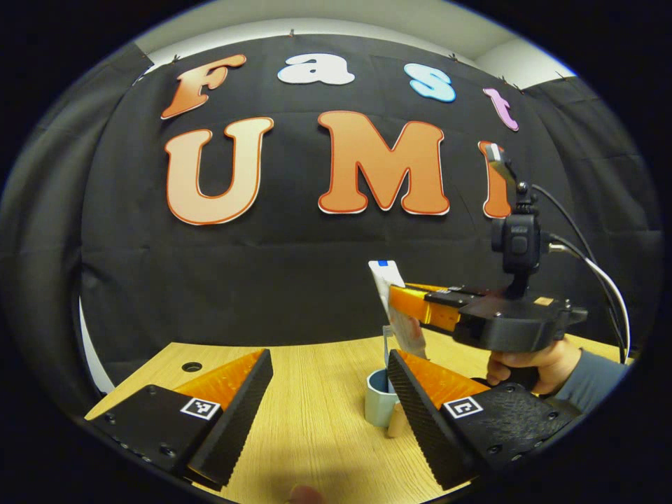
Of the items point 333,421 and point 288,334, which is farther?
point 288,334

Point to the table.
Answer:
(315,412)

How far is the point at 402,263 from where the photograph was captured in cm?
59.2

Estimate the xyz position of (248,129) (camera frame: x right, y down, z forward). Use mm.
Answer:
(-236, -387, 501)

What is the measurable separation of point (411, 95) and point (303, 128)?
0.455 metres

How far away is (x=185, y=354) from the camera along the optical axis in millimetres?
485

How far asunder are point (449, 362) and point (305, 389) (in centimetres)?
37.2

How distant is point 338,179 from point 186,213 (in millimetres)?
413

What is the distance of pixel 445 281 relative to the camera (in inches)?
24.44

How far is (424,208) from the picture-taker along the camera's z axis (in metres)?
0.588

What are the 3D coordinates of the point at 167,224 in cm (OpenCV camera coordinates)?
(-46.0, -9.0, 48.4)

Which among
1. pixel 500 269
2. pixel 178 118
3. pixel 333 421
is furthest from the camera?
pixel 500 269

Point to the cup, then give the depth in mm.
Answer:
(380, 400), 257 mm

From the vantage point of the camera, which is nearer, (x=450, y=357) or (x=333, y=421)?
(x=333, y=421)

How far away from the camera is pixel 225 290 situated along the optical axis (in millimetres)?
529

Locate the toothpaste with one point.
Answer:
(409,337)

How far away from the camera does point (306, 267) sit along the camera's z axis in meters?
0.557

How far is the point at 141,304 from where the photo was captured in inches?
18.48

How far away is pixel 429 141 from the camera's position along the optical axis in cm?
59.2

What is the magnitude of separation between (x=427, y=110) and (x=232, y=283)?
0.907m
